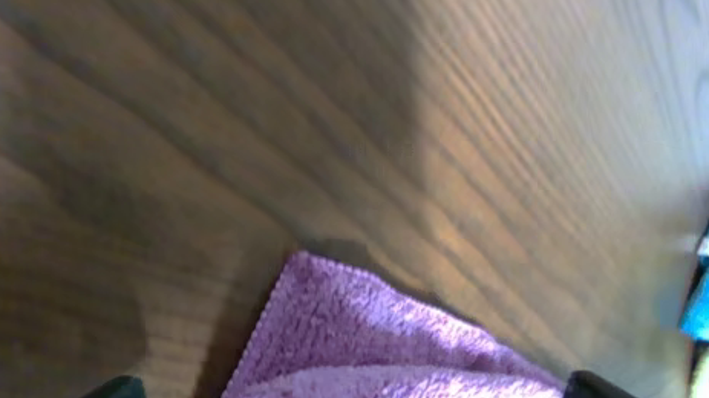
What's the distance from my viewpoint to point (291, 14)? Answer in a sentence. I'd say 122 mm.
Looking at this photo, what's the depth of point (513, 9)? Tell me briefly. Depth: 190 mm.
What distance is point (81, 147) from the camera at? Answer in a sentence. It's about 93 mm away.
